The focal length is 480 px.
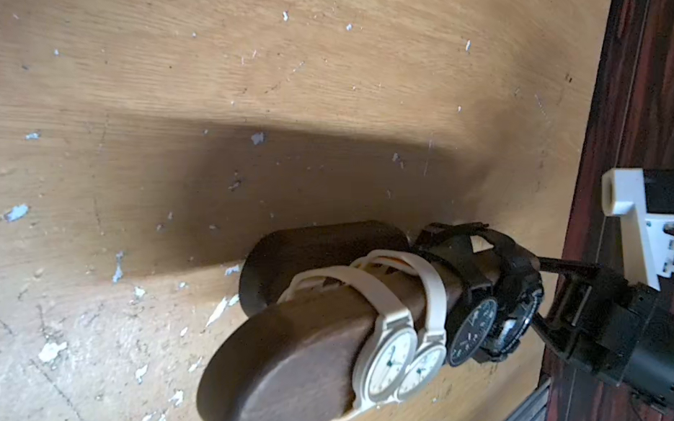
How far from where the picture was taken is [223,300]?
0.246 m

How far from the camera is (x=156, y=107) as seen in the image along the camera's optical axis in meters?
0.196

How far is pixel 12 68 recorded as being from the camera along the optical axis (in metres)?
0.157

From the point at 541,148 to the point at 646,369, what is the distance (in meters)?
0.282

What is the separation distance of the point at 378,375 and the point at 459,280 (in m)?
0.072

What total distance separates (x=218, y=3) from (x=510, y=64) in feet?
1.024

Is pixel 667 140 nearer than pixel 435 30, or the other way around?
pixel 435 30

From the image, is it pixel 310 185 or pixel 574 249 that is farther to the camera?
pixel 574 249

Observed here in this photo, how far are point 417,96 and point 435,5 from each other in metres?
0.059

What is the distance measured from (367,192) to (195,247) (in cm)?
12.6

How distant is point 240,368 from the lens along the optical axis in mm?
156

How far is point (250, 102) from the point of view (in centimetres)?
22.9

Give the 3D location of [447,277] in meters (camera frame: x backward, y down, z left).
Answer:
(-0.238, 0.030, -0.054)

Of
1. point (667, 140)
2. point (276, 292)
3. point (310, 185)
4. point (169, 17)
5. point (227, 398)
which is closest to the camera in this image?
point (227, 398)

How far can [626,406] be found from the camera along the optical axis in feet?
2.218

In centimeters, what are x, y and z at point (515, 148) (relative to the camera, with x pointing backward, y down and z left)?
(-48.4, -5.9, -18.1)

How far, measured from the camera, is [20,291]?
17.5 centimetres

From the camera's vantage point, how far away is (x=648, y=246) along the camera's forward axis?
12.95 inches

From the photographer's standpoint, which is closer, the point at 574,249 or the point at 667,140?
the point at 667,140

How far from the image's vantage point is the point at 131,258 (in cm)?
20.4

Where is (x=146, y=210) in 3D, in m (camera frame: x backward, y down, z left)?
(-0.203, 0.000, 0.079)

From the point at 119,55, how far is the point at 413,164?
21.8 centimetres

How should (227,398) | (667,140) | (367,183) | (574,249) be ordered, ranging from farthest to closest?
(574,249) > (667,140) > (367,183) > (227,398)
